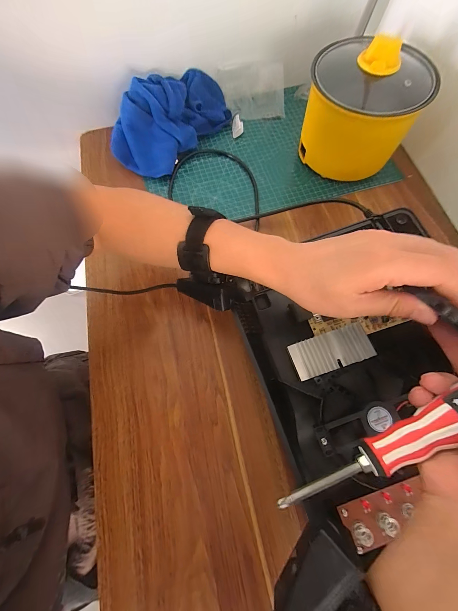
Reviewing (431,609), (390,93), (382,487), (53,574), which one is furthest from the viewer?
(390,93)

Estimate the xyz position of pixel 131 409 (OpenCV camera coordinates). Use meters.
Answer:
(-0.126, 0.135, 0.333)

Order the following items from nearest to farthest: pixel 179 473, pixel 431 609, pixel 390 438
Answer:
pixel 431 609
pixel 390 438
pixel 179 473

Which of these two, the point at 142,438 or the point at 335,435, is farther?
the point at 142,438

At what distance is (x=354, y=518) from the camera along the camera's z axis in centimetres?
25.1

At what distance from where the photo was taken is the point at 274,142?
19.41 inches

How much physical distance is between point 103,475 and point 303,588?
9.72 inches

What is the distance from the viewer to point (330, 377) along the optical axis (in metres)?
0.320

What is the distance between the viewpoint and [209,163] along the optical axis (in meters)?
0.477

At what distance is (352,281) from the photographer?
0.199 meters

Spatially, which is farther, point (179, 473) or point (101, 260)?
point (101, 260)

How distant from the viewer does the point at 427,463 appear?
6.88 inches

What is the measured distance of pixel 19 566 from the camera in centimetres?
19.1

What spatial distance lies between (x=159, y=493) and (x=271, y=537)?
0.134 m

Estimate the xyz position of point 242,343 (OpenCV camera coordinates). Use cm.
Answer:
(1.9, 5.3, 35.5)

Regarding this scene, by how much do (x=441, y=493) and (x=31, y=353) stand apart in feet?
1.198

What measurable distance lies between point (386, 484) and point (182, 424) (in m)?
0.229

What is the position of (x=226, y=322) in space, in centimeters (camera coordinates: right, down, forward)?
(-0.3, 2.5, 36.7)

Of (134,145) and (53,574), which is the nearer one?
(53,574)

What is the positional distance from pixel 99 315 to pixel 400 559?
396 millimetres

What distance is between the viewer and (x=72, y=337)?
683 mm

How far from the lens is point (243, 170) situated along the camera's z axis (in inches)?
18.83

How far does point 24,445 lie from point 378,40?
598 millimetres
